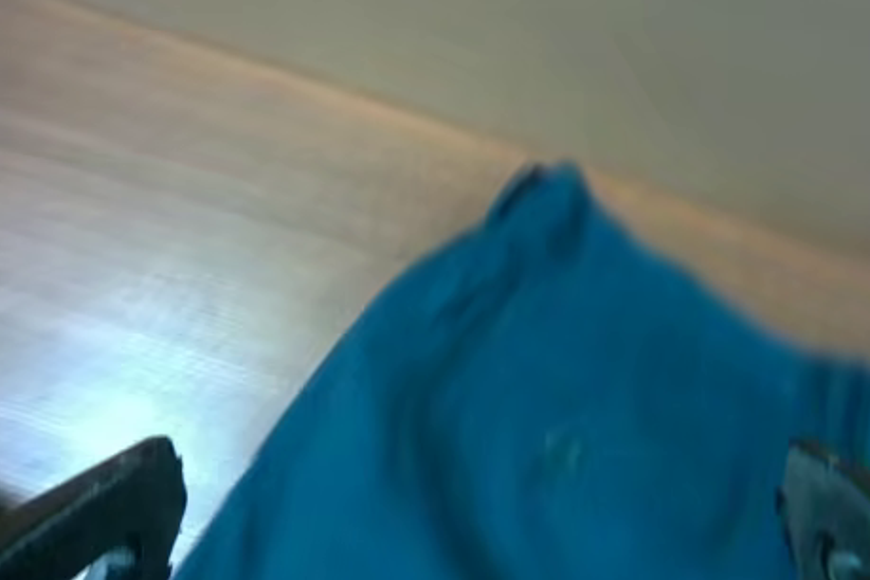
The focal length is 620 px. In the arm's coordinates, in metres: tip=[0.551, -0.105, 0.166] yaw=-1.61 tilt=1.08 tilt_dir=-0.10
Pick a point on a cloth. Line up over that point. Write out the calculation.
Cloth: pixel (529, 438)
Spot straight below the gripper: below the picture
Gap right in the picture ≈ 0.041 m
Gap up in the picture ≈ 0.066 m
Picture right, in the arm's axes = (cos(yaw), sin(yaw)) = (cos(-1.61), sin(-1.61)) = (-0.039, -0.999)
Picture up, in the arm's axes = (-sin(yaw), cos(yaw)) = (0.999, -0.039)
Move = gap right · picture right + gap up · picture up = 0.041 · (-0.039, -0.999) + 0.066 · (0.999, -0.039) = (0.064, -0.044) m
Goal = tip + move = (0.551, -0.105) + (0.064, -0.044) = (0.615, -0.149) m
Distance to move = √(0.064² + (-0.044)²) = 0.078 m
Lined up already (within 0.02 m)? 0.078 ≥ 0.02, so no
